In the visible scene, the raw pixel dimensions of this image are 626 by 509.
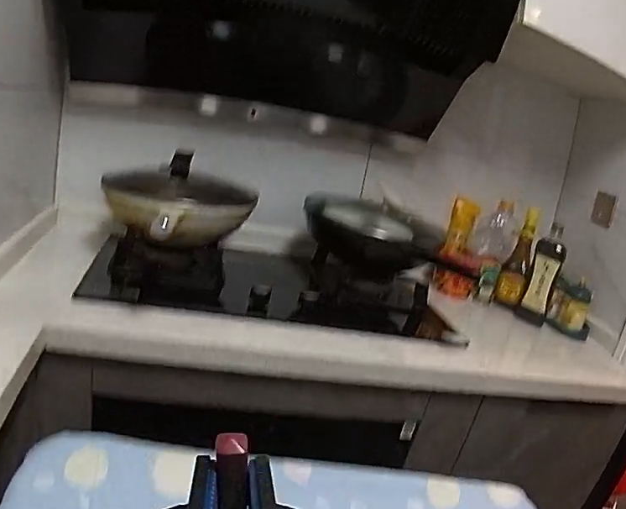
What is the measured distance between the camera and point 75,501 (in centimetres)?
45.5

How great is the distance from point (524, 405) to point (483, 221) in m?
0.615

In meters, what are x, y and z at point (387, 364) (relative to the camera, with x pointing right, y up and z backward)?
(0.127, -0.180, -0.849)

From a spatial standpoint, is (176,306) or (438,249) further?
(438,249)

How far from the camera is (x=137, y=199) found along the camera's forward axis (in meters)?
0.898

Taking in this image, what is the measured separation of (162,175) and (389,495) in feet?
2.382

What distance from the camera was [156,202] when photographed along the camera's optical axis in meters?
0.894

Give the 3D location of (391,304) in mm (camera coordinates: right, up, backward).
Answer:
(170, -104, -1102)

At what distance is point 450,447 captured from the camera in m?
0.959

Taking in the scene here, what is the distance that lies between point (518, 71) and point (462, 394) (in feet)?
3.223

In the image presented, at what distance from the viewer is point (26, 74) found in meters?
0.840

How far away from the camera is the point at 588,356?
1151 millimetres

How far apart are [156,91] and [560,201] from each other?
4.018 feet

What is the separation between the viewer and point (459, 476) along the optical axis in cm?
99.1

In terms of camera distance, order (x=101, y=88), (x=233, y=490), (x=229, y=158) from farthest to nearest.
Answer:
1. (x=229, y=158)
2. (x=101, y=88)
3. (x=233, y=490)

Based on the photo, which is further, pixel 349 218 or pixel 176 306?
pixel 349 218

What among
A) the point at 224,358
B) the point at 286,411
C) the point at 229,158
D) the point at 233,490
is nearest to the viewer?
the point at 233,490

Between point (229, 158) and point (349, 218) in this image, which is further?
point (229, 158)

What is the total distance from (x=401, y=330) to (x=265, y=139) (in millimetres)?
602

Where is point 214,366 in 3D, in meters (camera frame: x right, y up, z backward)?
(-0.154, -0.175, -0.785)

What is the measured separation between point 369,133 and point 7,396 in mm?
1044

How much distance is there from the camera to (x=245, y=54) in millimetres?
1089

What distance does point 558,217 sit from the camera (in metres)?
1.514
